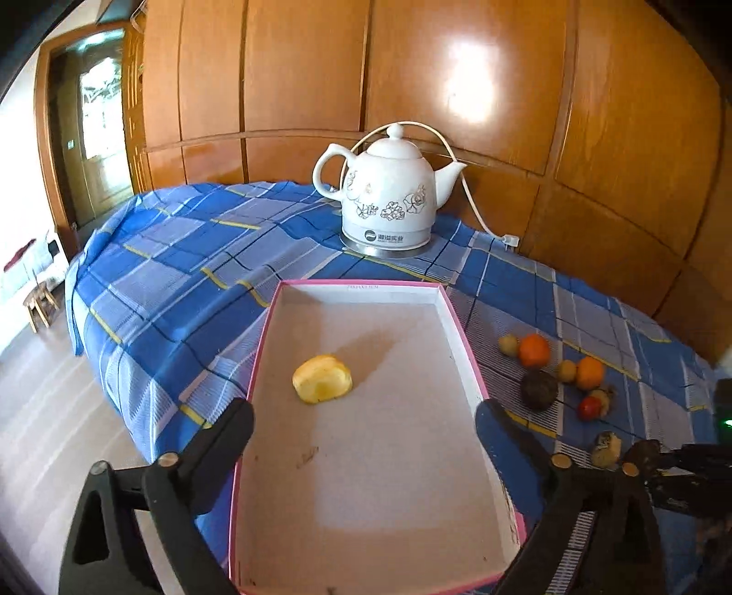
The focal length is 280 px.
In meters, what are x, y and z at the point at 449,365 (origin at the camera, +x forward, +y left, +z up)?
(0.266, -0.084, -0.045)

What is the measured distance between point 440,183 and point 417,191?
5.1cm

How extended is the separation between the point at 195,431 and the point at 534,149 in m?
0.630

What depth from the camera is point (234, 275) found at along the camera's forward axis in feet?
1.168

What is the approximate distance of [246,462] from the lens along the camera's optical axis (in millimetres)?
170

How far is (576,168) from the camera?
0.343 m

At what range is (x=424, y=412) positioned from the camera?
0.748 feet

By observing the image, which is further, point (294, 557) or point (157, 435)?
point (157, 435)

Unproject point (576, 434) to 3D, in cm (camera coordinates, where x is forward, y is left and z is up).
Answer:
(21.2, -22.0, -11.9)

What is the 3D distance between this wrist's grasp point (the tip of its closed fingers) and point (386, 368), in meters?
0.132

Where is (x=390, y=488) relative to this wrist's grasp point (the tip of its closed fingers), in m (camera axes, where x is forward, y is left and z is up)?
(0.048, -0.019, -0.088)

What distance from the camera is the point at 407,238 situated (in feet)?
1.319

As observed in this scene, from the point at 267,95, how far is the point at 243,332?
2.090 ft

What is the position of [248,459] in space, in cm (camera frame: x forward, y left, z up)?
(17.5, 8.5, -10.2)

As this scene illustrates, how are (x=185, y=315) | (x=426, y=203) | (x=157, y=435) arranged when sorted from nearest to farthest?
(x=157, y=435), (x=185, y=315), (x=426, y=203)

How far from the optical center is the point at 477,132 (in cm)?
40.2

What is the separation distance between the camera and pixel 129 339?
248mm

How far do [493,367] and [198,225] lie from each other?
1.947 feet

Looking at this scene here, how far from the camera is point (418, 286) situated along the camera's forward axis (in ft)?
1.040

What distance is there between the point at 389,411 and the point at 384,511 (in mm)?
86

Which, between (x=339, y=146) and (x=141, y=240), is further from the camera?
(x=141, y=240)

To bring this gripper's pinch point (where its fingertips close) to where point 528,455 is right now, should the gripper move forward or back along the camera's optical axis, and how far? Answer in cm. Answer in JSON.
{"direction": "back", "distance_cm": 6.1}

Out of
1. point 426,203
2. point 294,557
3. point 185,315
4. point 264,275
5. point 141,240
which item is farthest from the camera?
point 141,240

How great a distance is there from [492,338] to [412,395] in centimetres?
13.3

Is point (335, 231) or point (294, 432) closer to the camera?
point (294, 432)

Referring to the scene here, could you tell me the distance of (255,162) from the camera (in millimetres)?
665

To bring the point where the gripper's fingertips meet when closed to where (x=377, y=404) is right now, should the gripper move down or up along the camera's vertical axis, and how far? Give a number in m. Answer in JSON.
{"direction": "down", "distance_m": 0.037}
